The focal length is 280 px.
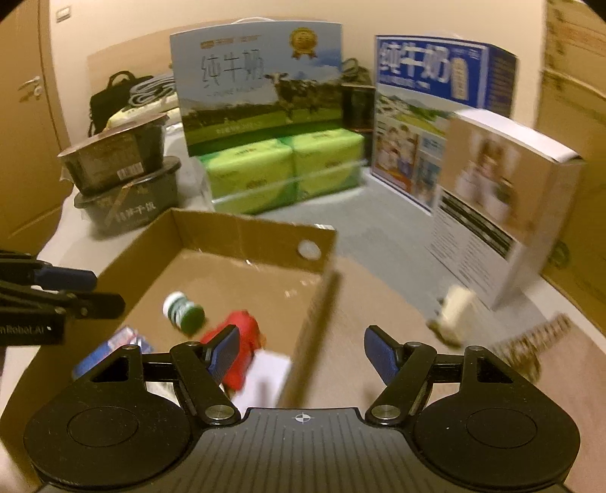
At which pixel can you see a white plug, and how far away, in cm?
(455,311), 22.5 cm

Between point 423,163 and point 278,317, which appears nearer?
point 278,317

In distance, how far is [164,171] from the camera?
0.396 m

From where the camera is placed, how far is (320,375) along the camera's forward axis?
22.8 centimetres

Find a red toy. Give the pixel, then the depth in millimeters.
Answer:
[246, 322], 231 millimeters

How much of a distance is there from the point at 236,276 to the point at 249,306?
4.9 centimetres

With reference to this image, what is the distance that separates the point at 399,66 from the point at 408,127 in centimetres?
10.3

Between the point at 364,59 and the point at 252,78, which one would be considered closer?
the point at 252,78

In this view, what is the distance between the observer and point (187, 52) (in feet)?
0.946

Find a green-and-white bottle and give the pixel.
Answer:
(182, 309)

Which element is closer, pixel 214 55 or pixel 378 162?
pixel 214 55

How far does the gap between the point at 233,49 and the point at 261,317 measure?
365mm

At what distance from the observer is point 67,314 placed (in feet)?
0.378

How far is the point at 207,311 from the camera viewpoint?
0.925 ft

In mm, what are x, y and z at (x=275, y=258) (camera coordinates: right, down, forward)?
(-32, -3, 324)

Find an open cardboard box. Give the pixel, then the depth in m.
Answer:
[246,239], 0.319 m

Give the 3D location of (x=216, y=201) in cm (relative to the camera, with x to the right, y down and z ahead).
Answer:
(-12.2, -8.4, 37.8)

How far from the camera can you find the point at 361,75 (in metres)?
1.169

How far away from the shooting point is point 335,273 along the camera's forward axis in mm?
322

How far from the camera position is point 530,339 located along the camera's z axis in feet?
0.603

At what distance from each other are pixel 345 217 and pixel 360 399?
10.73 inches
